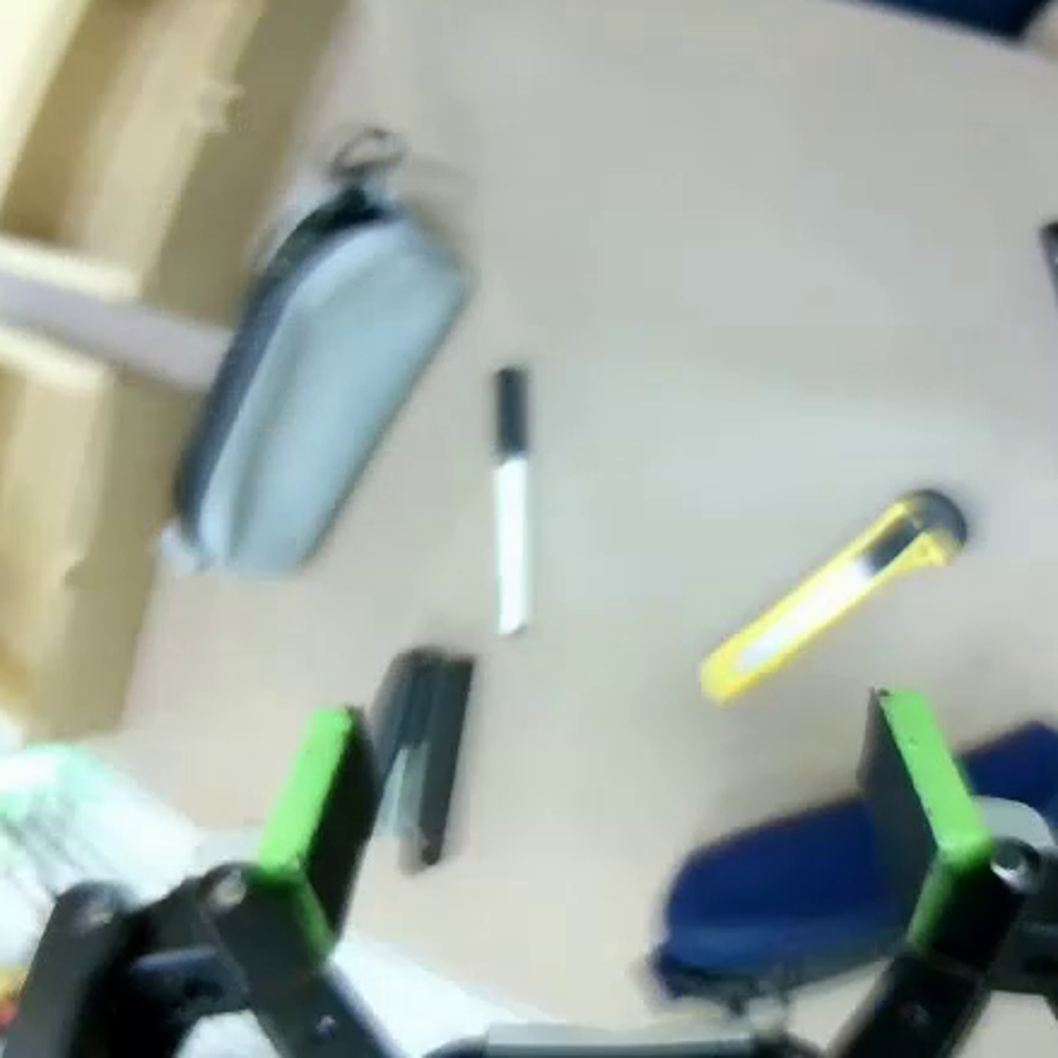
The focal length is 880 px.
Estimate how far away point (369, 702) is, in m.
0.477
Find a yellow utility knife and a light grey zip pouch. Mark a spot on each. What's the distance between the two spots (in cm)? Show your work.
Yellow utility knife: at (832, 594), depth ~ 40.2 cm
Light grey zip pouch: at (316, 408), depth ~ 43.2 cm
Offset across the image ~ 26.7 cm
Depth offset = 43.2 - 40.2 = 3.0 cm
Total distance = sqrt(offset across the image**2 + depth offset**2) = sqrt(26.7**2 + 3.0**2) = 26.9 cm
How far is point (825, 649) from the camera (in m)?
0.404
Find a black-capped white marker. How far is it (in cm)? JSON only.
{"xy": [507, 500], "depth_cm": 45.0}
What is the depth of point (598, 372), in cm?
44.4
